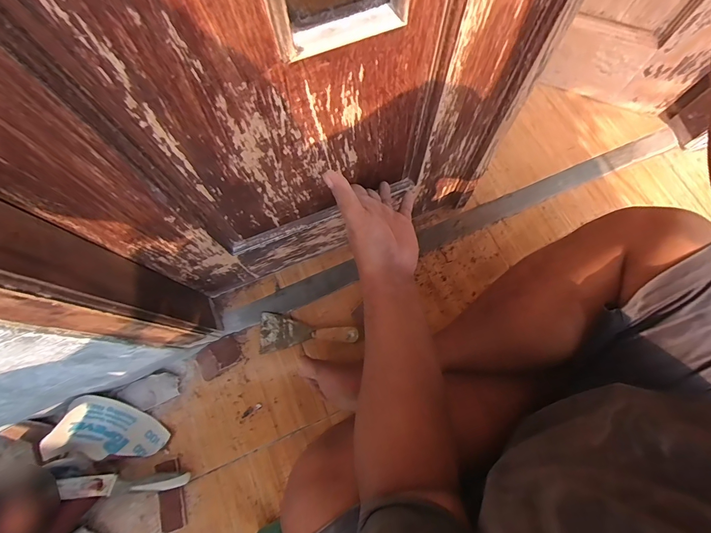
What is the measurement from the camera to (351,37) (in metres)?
0.262

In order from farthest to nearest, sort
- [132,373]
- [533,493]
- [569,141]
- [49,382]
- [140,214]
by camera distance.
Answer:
[569,141]
[132,373]
[49,382]
[140,214]
[533,493]

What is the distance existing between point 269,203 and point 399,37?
0.228m

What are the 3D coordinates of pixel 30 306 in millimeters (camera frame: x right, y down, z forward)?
(-252, 31, 268)

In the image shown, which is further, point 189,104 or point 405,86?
point 405,86

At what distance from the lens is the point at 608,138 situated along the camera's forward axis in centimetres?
68.8

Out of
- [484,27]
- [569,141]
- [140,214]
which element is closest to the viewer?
[484,27]

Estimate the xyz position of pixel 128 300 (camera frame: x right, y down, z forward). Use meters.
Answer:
(-0.236, 0.036, 0.359)

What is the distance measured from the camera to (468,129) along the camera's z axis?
0.438 metres

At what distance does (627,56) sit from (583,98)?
0.339 feet

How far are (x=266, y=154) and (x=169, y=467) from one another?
0.504 m

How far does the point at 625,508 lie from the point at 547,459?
92mm

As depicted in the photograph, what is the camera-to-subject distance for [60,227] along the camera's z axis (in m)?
0.308

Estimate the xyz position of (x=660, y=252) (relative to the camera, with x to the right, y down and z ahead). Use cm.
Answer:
(34.8, -1.6, 39.4)

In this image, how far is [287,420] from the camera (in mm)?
563

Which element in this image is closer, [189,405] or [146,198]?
[146,198]

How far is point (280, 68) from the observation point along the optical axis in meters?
0.266

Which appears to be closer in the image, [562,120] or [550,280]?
[550,280]

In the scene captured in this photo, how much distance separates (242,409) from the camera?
566 millimetres

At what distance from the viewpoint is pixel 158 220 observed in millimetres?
359

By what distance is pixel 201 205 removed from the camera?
1.284ft

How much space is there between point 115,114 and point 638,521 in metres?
0.423

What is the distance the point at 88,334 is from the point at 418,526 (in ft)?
1.197
